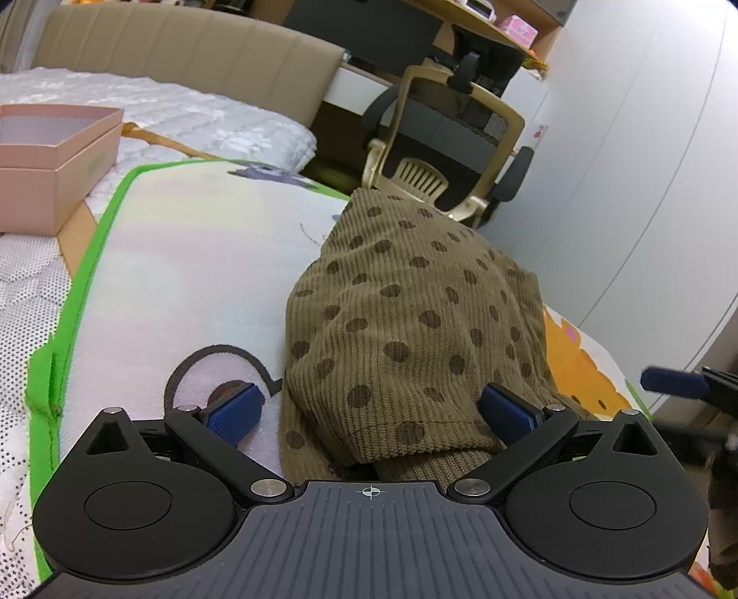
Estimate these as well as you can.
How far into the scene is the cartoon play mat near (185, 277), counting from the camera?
Approximately 19.5 cm
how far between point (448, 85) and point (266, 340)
Approximately 106.4 cm
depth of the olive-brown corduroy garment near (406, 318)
Approximately 15.0 cm
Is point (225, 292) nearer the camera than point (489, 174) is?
Yep
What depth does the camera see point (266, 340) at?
Approximately 19.1 cm
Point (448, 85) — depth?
Approximately 92.0 cm
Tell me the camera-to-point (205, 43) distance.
Approximately 87.6 cm
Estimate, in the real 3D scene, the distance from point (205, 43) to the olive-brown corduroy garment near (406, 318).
Approximately 134.3 cm
